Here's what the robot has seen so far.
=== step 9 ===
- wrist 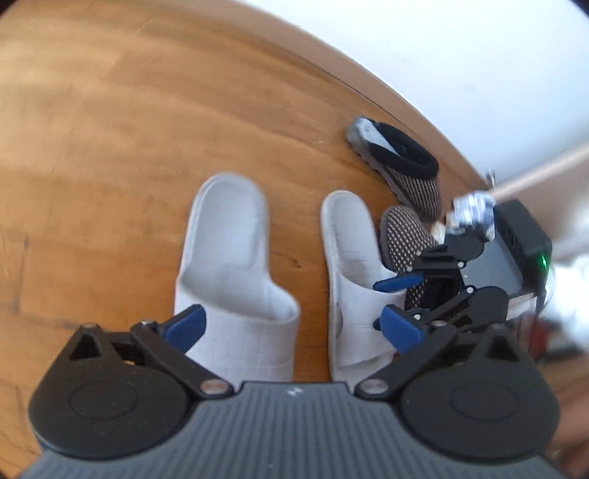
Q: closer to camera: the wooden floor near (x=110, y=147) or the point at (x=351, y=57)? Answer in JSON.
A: {"result": "wooden floor near (x=110, y=147)"}
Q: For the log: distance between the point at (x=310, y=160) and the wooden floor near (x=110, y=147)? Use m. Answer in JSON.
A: {"result_m": 0.267}
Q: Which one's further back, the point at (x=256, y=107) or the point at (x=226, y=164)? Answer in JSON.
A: {"result": "point at (x=256, y=107)"}
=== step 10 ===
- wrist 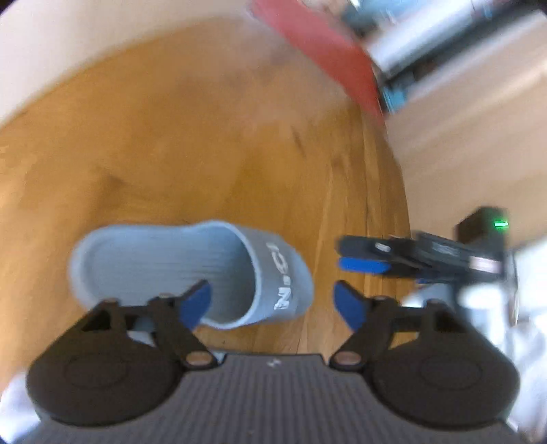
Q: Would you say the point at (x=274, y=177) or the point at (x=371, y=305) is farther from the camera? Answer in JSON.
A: {"result": "point at (x=274, y=177)"}
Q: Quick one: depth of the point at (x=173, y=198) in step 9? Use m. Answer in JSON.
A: {"result_m": 0.252}
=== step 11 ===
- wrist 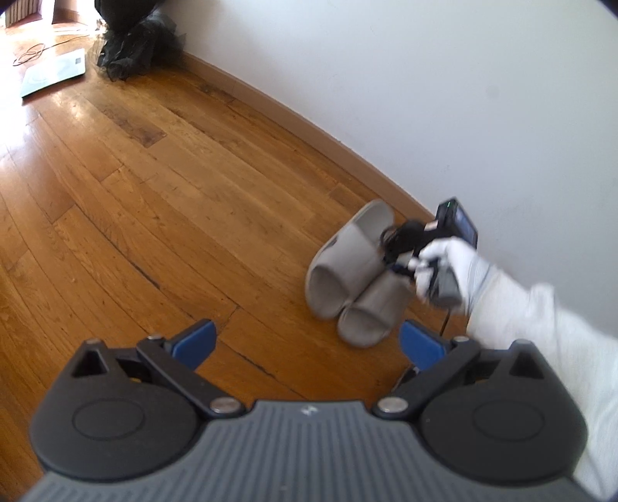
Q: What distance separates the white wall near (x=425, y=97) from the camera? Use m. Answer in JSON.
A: {"result_m": 0.485}
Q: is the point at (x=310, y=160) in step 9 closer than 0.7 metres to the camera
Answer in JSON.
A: {"result": true}
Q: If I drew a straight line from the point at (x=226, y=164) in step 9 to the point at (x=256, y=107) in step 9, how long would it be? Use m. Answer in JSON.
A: {"result_m": 0.123}
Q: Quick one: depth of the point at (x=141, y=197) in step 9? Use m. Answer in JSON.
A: {"result_m": 0.232}
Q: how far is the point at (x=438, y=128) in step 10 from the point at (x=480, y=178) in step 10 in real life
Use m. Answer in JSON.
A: {"result_m": 0.271}
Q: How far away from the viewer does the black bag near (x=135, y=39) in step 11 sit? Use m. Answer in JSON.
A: {"result_m": 0.528}
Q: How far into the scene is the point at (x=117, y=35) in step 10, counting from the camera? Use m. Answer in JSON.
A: {"result_m": 0.288}
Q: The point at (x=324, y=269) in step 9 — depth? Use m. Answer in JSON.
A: {"result_m": 0.338}
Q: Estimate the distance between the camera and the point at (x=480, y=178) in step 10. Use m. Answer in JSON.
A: {"result_m": 0.555}
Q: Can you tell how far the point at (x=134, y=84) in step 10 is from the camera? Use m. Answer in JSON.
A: {"result_m": 0.303}
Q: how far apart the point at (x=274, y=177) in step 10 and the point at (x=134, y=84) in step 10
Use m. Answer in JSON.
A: {"result_m": 0.278}
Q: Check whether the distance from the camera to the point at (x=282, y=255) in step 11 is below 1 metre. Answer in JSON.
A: {"result": true}
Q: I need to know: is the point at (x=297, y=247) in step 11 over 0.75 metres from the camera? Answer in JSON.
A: {"result": false}
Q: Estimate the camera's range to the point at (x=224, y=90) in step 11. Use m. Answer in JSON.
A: {"result_m": 0.671}
